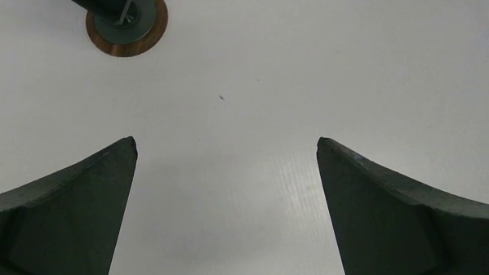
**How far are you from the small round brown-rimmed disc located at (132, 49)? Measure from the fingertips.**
About 24.1 centimeters from the small round brown-rimmed disc located at (132, 49).

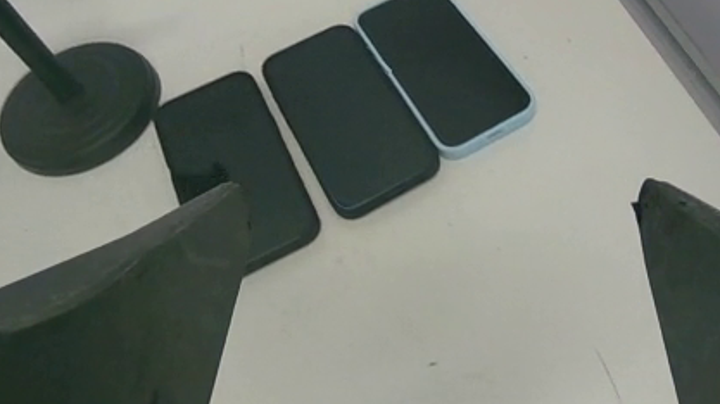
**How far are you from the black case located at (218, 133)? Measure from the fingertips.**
About 34.4 centimeters from the black case located at (218, 133).

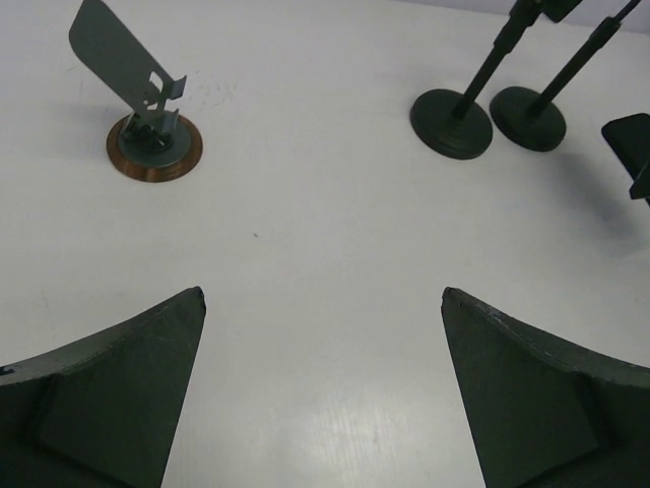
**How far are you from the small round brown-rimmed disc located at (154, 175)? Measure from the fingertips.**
About 31.1 centimeters from the small round brown-rimmed disc located at (154, 175).

